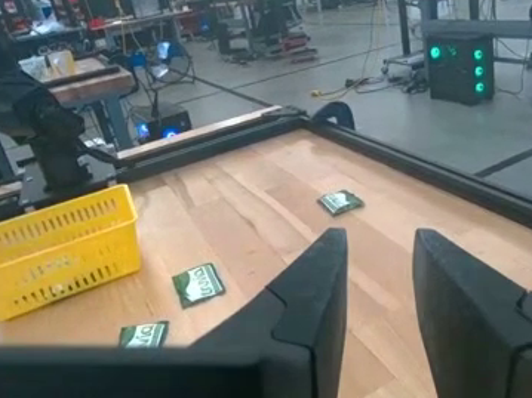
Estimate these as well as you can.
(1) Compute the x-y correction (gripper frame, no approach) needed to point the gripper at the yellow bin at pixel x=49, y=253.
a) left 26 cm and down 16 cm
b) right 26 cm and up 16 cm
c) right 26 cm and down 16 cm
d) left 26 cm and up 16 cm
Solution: a
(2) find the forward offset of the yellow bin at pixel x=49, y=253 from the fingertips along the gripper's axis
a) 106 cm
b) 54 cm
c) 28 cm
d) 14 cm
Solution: c
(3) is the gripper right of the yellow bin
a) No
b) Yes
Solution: b
